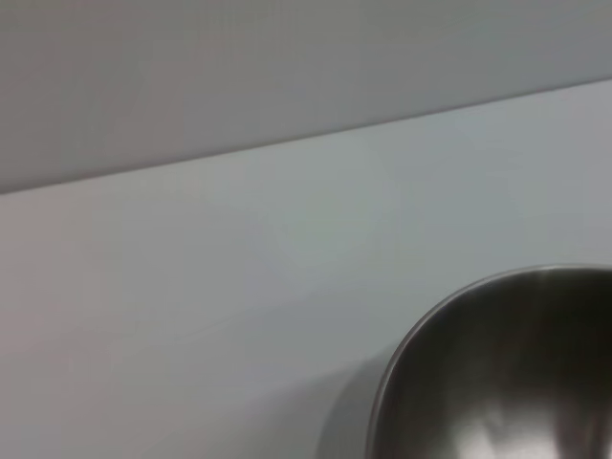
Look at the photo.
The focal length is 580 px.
Question: Please determine how far apart pixel (515, 230) and pixel (35, 278) are. (in inches) Format: JSON
Answer: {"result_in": 13.2}

Question: Where along the depth axis is pixel (159, 432), counting from the camera? (in inches) Format: JSON
Answer: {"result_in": 12.6}

Question: is pixel (515, 230) closer than 7.8 inches to the camera
Format: JSON
Answer: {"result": false}

Question: Say the depth of pixel (196, 385). (in inches) Format: JSON
Answer: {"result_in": 13.4}

